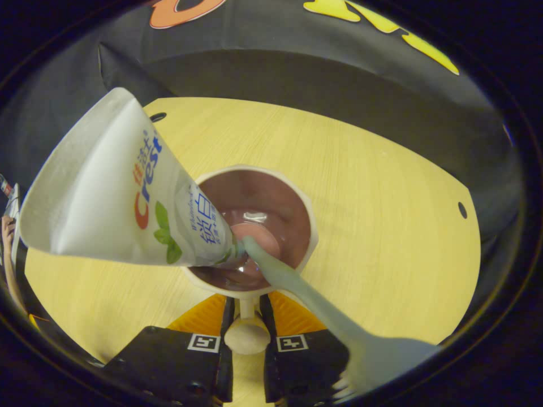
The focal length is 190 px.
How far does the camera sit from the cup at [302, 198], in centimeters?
About 10.9 cm.
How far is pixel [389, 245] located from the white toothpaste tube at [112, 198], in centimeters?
About 26.8 cm.
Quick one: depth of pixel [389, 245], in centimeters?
About 19.9 cm.
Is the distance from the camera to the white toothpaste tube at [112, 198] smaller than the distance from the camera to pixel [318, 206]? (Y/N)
Y.
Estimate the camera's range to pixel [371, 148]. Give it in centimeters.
About 30.3 cm.
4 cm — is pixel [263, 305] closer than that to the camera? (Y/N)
N.
